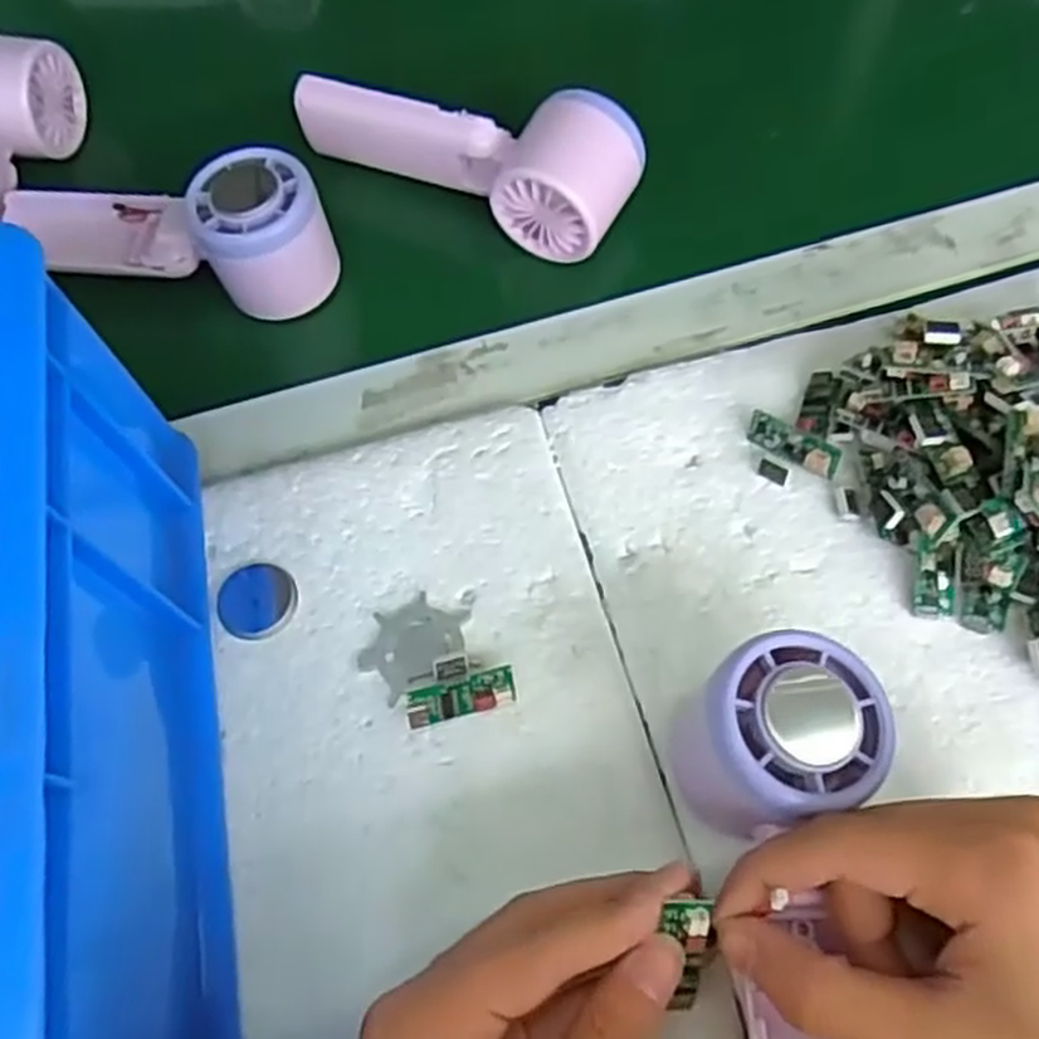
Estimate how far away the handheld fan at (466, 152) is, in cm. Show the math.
Opposite edges: (304, 75), (614, 221)
True span ≈ 16.0 cm
Span in the image = √((614 − 304)² + (221 − 75)²) = 343 px
Focal length ≈ 950 px
Depth = focal length × true span ÷ span in the image = 950 × 16.0 ÷ 343 = 44.3 cm
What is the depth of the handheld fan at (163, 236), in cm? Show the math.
Opposite edges: (50, 270), (327, 219)
True span ≈ 12.8 cm
Span in the image = √((327 − 50)² + (270 − 219)²) = 282 px
Depth = focal length × true span ÷ span in the image = 950 × 12.8 ÷ 282 = 43.1 cm
